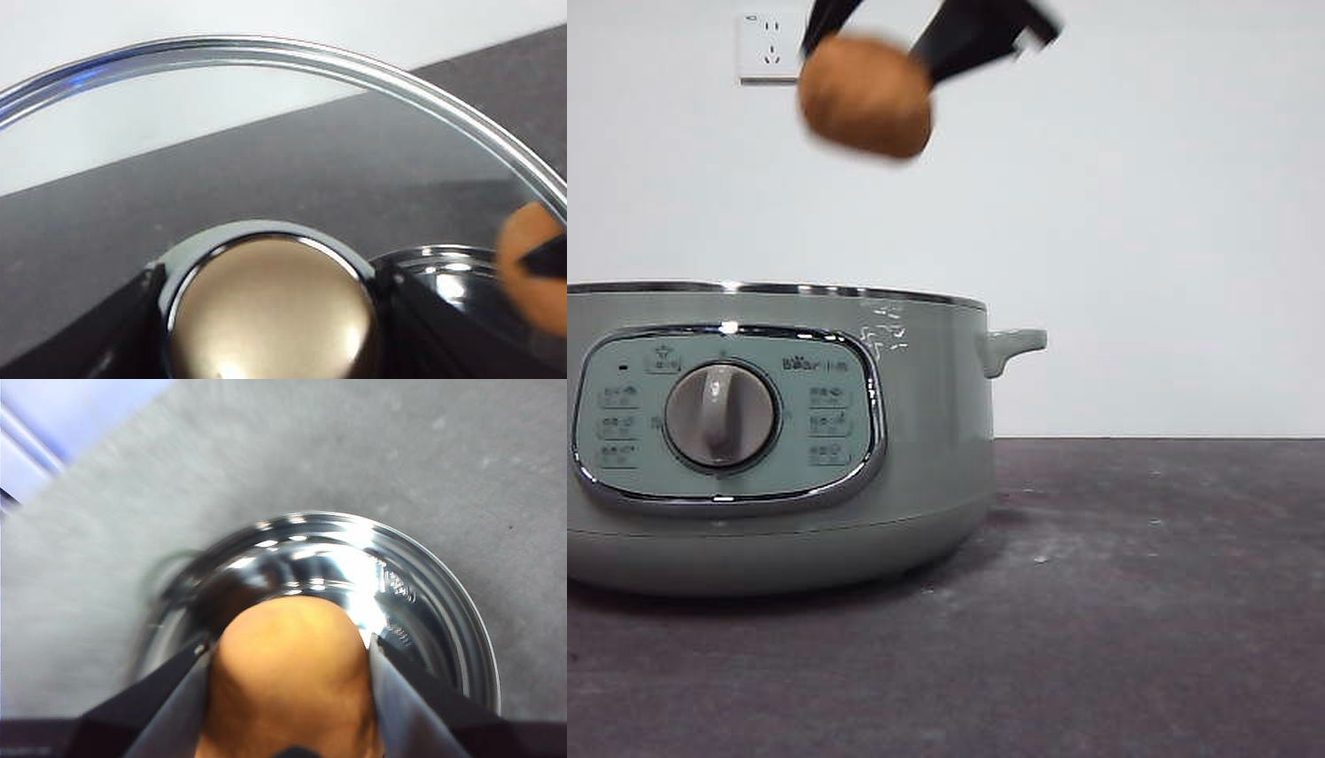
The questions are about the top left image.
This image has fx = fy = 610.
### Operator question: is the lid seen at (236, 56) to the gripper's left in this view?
Yes

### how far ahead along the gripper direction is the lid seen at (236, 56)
3.0 inches

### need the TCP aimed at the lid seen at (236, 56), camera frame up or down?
Up

